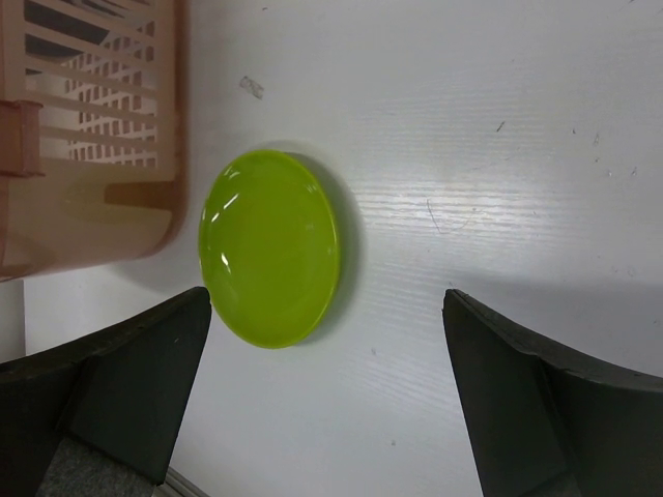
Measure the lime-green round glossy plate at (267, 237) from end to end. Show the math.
Actual size ~ 14.7 cm
Edges: (269, 150), (269, 347)
Apparent size = 347 - 150 = 197 px
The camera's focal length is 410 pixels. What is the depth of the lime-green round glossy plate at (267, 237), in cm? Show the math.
Depth = focal length * actual size / apparent size = 410 * 14.7 / 197 = 30.6 cm
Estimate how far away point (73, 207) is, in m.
0.293
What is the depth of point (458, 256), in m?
0.236
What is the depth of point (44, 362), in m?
0.079
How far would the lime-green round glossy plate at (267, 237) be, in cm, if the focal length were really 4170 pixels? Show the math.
Depth = focal length * actual size / apparent size = 4170 * 14.7 / 197 = 311.2 cm
